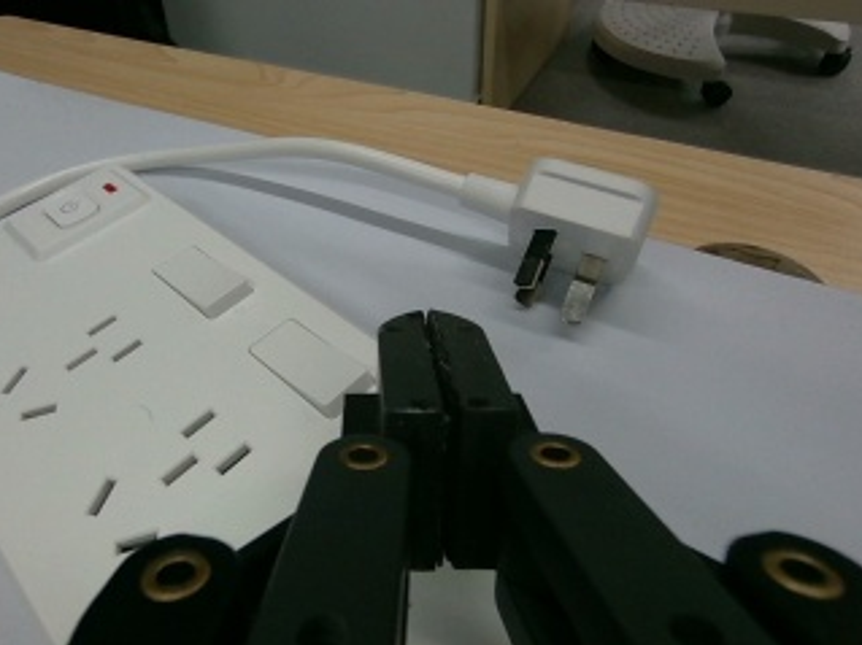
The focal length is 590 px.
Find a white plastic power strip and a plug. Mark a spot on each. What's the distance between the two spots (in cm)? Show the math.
White plastic power strip: at (131, 373), depth ≈ 13.7 cm
Plug: at (585, 209), depth ≈ 15.2 cm
Difference in the image plane ≈ 11.9 cm
Depth difference = 15.2 - 13.7 = 1.5 cm
Straight-line distance = sqrt(difference in the image plane^2 + depth difference^2) = sqrt(11.9^2 + 1.5^2) = 12.0 cm
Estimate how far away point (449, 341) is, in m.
0.095
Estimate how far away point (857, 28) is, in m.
1.674
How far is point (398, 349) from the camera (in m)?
0.095
